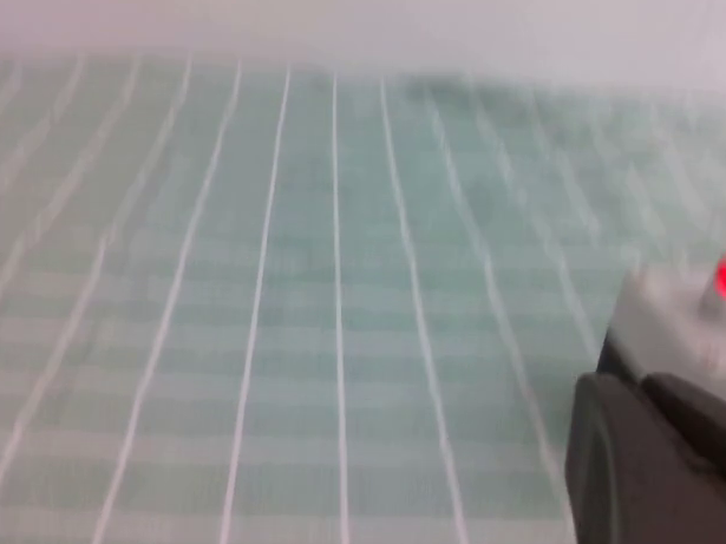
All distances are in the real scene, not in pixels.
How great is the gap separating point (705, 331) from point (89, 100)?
54.3 cm

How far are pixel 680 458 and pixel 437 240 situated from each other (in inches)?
15.93

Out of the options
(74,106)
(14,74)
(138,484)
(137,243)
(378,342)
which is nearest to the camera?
(138,484)

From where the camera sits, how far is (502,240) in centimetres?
49.5

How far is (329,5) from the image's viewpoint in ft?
2.297

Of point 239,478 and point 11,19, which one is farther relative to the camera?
point 11,19

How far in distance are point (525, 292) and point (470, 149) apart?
210 millimetres

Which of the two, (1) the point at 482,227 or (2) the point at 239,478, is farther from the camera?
(1) the point at 482,227

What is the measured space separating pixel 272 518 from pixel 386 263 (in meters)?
0.205

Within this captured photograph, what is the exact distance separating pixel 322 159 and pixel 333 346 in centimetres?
23.5

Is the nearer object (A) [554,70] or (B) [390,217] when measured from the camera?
(B) [390,217]

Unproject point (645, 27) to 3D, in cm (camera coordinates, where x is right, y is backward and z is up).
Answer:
(28.1, -72.4, 24.4)

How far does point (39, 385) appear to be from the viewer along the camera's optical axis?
0.350 meters

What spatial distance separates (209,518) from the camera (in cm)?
29.4

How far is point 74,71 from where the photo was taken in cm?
69.7

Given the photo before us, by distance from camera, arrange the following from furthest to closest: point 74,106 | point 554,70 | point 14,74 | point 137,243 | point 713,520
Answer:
point 554,70 → point 14,74 → point 74,106 → point 137,243 → point 713,520

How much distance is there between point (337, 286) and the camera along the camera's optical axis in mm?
438

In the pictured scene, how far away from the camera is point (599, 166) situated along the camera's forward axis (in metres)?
0.603

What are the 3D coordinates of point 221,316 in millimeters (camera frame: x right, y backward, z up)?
(-80, -404, -25)

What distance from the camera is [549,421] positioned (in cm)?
35.3

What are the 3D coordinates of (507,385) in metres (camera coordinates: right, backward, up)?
(0.075, -0.373, -0.059)

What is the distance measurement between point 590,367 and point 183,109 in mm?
430

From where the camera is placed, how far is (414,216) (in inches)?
20.31
